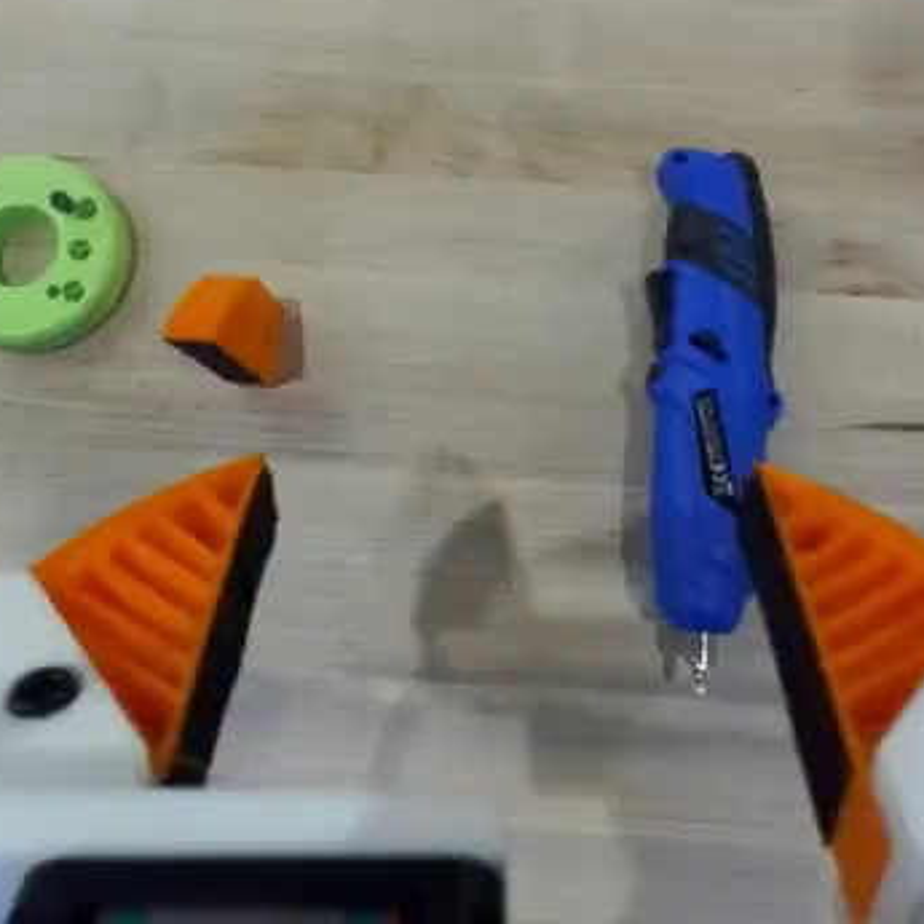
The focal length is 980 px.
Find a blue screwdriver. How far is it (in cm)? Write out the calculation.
Location: (716, 282)
Endpoints: (653, 422), (774, 420)
Size in pixels = sqrt((774 - 653)^2 + (422 - 420)^2) = 121 px
Actual size ≈ 4.9 cm
Depth = focal length * actual size / size in pixels = 980 * 4.9 / 121 = 39.7 cm
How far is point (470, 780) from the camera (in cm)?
41.5
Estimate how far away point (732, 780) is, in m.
0.41
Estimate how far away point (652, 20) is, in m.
0.46
